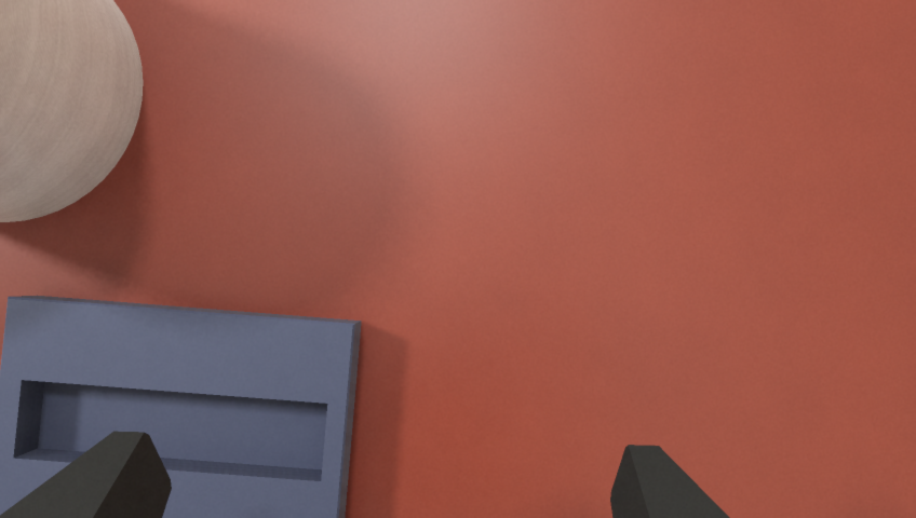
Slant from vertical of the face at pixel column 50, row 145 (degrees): 1 degree
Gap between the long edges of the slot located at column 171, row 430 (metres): 0.019 m
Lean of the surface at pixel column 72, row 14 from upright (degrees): 1 degree
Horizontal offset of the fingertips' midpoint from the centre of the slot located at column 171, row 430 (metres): 0.060 m
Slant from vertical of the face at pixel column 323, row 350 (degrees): 90 degrees
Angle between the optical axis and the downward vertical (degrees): 2 degrees
